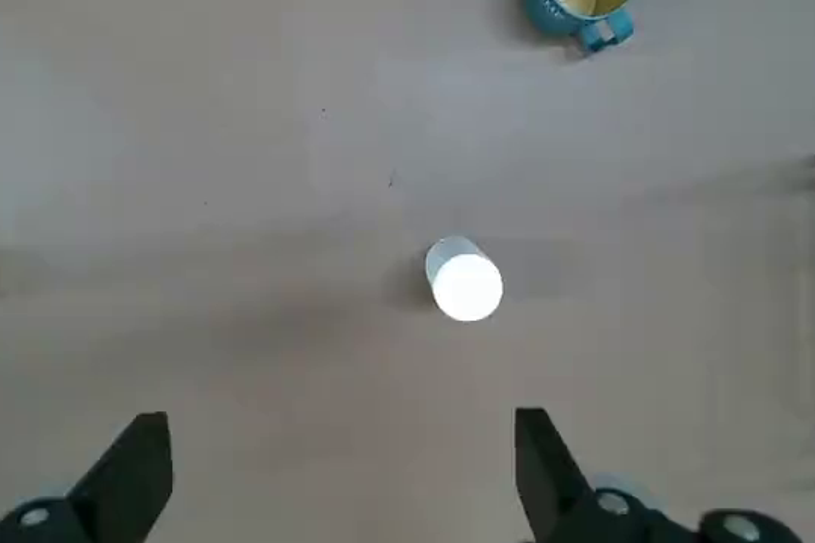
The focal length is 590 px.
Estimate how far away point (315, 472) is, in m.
0.634
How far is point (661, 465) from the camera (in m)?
0.625
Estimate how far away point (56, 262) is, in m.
0.615
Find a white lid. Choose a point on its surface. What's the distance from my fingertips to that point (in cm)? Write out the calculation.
Where the fingertips would meet: pixel (347, 413), depth ≈ 15.6 cm
White lid: pixel (466, 289), depth ≈ 48.2 cm
Ahead = object depth - fingertip depth = 48.2 - 15.6 = 32.6 cm
Right of the fingertips ≈ 8.0 cm
Down from the fingertips ≈ 1.2 cm
Total distance = sqrt(ahead^2 + right^2 + down^2) = sqrt(32.6^2 + 8.0^2 + 1.2^2) = 33.6 cm
